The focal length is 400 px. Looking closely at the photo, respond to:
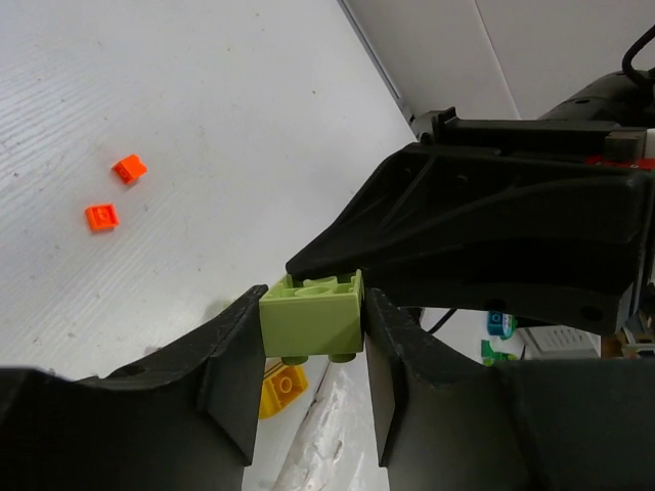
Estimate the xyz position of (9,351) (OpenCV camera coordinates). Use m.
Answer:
(-0.188, 0.059, 0.233)

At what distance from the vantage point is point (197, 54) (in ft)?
1.213

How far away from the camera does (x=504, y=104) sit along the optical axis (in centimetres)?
66.7

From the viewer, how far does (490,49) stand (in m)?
0.613

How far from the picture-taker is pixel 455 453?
0.156 feet

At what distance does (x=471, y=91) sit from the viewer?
0.669 m

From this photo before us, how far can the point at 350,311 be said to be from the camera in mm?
127

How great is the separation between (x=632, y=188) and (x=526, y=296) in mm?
54

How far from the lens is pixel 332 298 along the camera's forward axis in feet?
0.416

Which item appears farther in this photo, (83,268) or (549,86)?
(549,86)

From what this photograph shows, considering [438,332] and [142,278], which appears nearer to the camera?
[142,278]

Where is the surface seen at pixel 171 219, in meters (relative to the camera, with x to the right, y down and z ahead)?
(-0.129, -0.026, 0.323)

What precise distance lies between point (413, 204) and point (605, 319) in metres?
0.083

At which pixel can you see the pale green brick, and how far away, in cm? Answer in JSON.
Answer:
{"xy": [312, 315], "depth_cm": 12.8}

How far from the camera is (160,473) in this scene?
6.0cm

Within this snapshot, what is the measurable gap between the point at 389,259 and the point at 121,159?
0.243m

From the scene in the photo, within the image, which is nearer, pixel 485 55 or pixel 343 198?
pixel 343 198

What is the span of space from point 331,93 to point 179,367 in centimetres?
49.6
